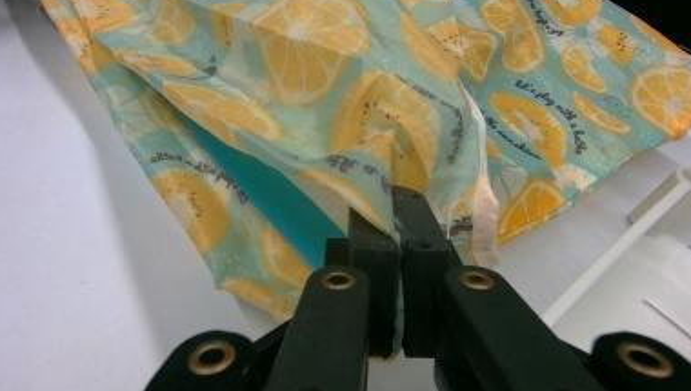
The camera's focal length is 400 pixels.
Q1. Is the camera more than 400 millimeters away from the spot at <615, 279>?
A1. no

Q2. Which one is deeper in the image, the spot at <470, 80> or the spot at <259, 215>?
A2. the spot at <470, 80>

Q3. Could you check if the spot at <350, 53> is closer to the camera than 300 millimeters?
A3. yes

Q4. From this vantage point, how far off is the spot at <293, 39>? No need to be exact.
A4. roughly 142 millimeters

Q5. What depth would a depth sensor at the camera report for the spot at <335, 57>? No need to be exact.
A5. roughly 130 millimeters

